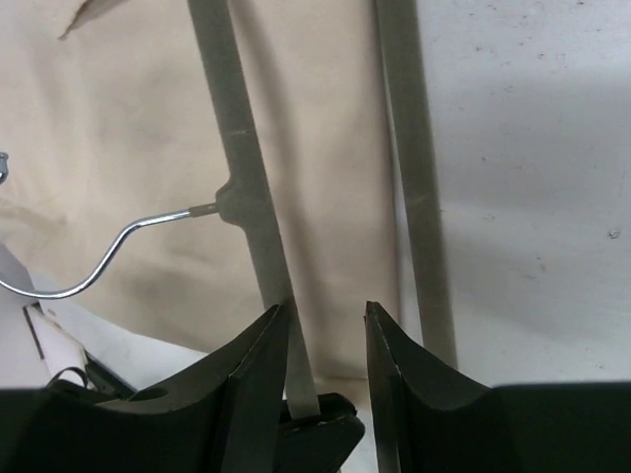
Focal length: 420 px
- Is the thin metal hook at [125, 232] lost if only the left half of the frame is kept?
- no
- Of two statements, 'the cloth at [109, 137] is left of the centre' and 'the cloth at [109, 137] is right of the centre', which is true, the first or the second?
- the first
- After a vertical cut through the gripper's center, which piece, right or left, should I keep to get rid of the thin metal hook at [125, 232]?
- right
